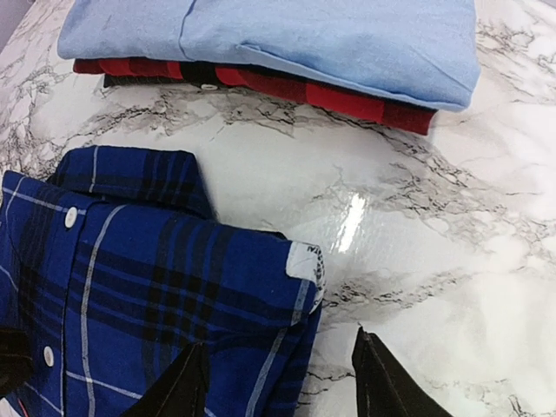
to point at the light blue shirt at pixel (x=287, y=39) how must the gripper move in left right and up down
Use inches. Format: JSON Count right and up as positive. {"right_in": 0.2, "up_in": 3.9}
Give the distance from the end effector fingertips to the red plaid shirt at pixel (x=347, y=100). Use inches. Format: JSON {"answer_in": 4.5}
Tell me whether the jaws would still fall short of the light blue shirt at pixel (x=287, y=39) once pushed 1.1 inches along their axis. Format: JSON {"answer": true}
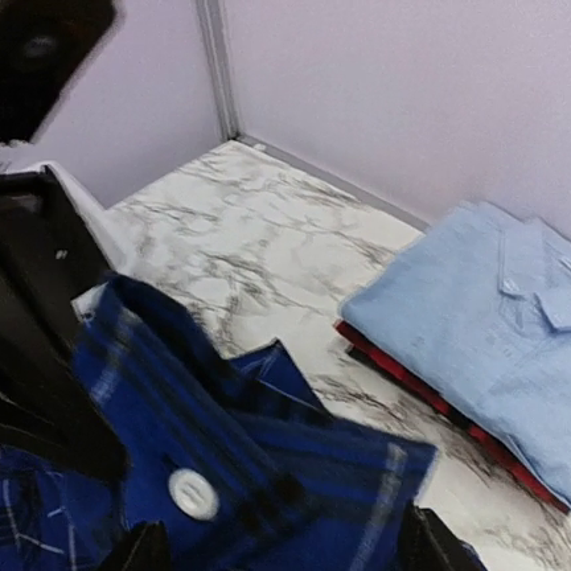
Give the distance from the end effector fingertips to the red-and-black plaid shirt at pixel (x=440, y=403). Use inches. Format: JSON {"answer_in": 11.5}
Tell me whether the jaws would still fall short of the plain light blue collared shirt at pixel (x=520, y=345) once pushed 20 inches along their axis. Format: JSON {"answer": false}
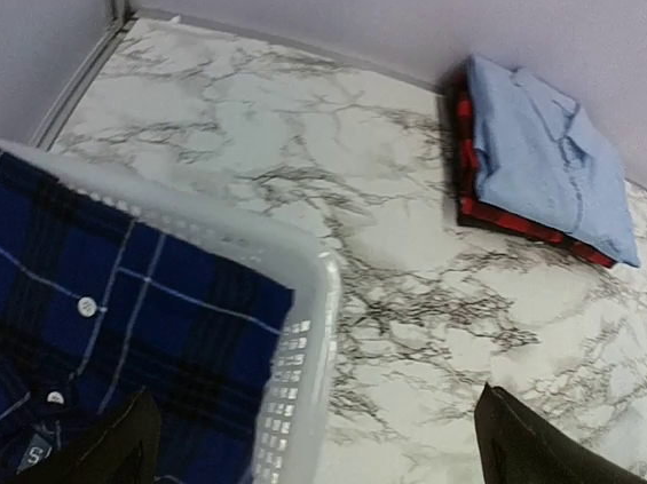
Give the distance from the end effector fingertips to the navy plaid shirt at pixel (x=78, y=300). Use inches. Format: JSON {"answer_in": 7.5}
